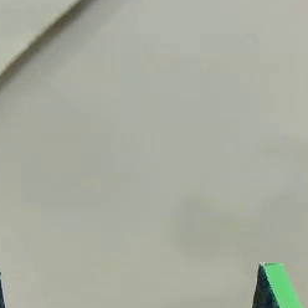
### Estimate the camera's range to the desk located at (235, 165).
466 millimetres.

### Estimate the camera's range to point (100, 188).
437 millimetres.

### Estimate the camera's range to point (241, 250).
454 millimetres.

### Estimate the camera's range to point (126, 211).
438 millimetres.

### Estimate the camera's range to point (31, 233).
418 millimetres.

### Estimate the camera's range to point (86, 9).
455 millimetres.

